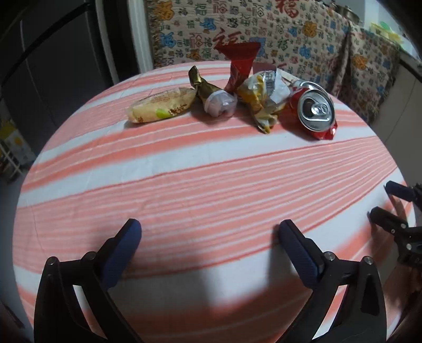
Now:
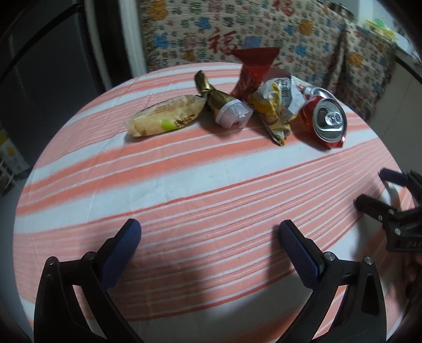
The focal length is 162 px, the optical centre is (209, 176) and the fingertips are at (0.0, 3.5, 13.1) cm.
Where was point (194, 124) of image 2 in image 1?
[187, 113]
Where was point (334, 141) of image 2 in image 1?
[322, 130]
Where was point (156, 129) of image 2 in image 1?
[152, 117]
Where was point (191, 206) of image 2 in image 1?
[173, 180]
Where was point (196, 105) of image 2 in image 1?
[187, 96]
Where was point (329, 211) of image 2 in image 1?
[311, 196]
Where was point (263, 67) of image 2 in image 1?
[246, 60]
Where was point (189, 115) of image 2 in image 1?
[181, 105]
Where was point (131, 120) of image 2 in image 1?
[130, 108]
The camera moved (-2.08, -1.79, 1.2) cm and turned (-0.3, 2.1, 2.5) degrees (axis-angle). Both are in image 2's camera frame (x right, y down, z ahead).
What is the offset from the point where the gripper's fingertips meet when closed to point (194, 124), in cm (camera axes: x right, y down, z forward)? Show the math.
Same point in image 1: (187, 113)
Lens distortion: too large to triangulate
Depth ~ 16.8 cm
Right of the camera ~ -1.6 cm
Down from the camera ~ -5.6 cm
From the fingertips = (right, down, depth) - fingertips = (-1.6, -5.6, 16.8) - (0.0, 3.5, 13.1) = (-1.6, -9.1, 3.7) cm
Is that point where the fingertips would close? no
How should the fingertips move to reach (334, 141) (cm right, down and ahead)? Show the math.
Same point in image 1: (322, 130)
Lens distortion: too large to triangulate
Depth ~ 14.1 cm
Right of the camera ~ 14.3 cm
Down from the camera ~ -4.0 cm
From the fingertips = (right, down, depth) - fingertips = (14.3, -4.0, 14.1) - (0.0, 3.5, 13.1) = (14.3, -7.5, 1.0) cm
Is that point where the fingertips would close? no
